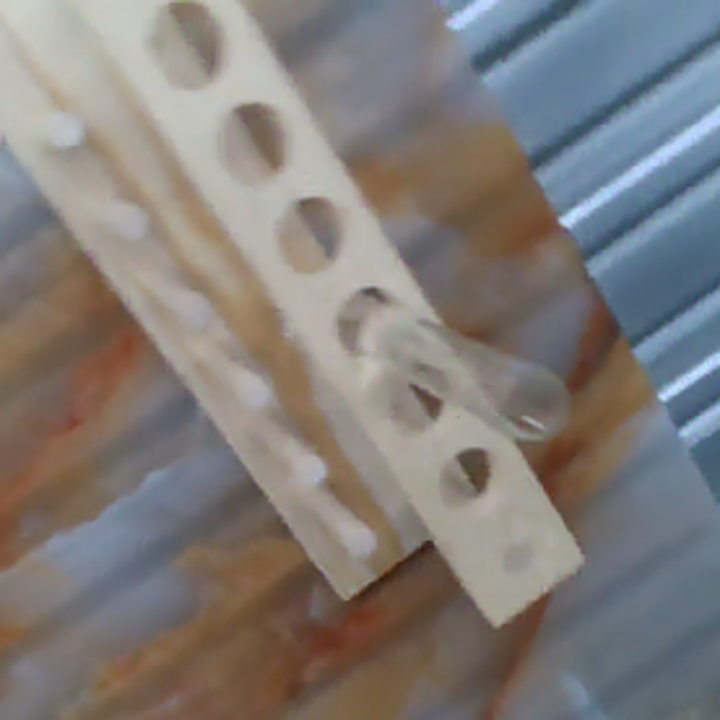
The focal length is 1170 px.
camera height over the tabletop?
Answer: The camera is at 37.1 centimeters.
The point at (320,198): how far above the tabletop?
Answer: It's 8.3 centimeters up.
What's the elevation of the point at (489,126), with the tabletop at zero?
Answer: It's 0.0 centimeters up.
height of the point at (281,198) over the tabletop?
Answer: Its height is 8.3 centimeters.
